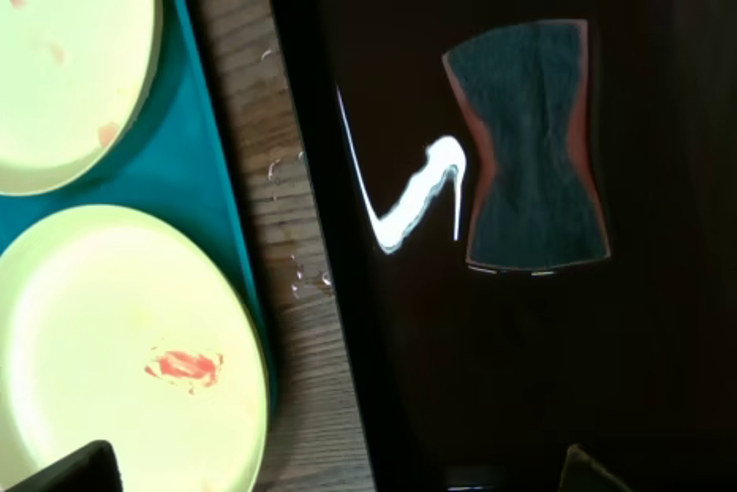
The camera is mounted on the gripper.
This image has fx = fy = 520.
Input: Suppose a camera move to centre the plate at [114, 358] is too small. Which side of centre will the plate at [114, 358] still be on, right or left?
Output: left
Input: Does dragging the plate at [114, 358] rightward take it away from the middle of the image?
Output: no
